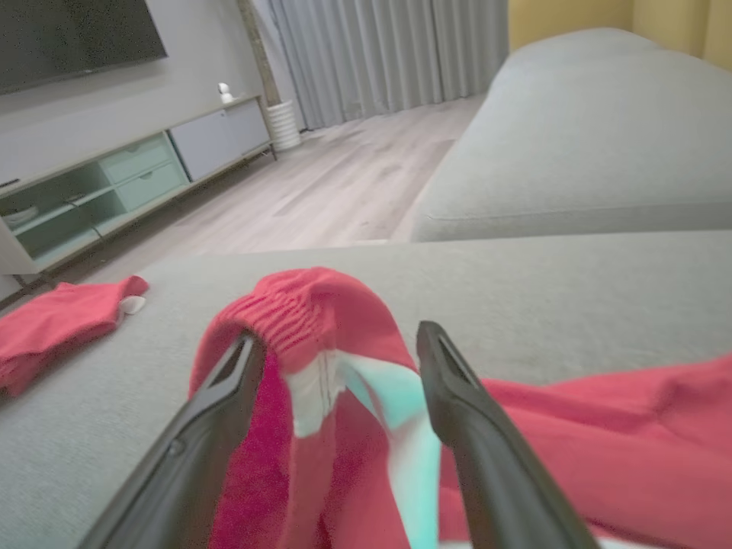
Operator: Estimate depth: the point at (410, 146). In metres, please. A rough figure will do. Number only.
Robot: 2.4
Operator: Kindly provide the distance between the point at (252, 59) and the point at (1, 399). In metres, please. A rough figure will do. Number only.
Robot: 3.5
Operator: what depth is the point at (1, 399) at
In metres, please. A rough figure will do. Number only.
Robot: 0.3
